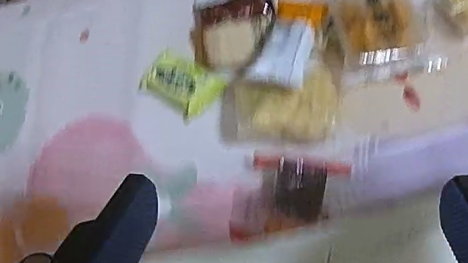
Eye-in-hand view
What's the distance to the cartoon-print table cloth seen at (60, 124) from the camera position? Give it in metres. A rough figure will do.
0.36

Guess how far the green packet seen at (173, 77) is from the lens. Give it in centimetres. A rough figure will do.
38

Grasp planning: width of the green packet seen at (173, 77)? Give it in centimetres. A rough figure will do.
4

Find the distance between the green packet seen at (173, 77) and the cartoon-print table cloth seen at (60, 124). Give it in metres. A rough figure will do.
0.13

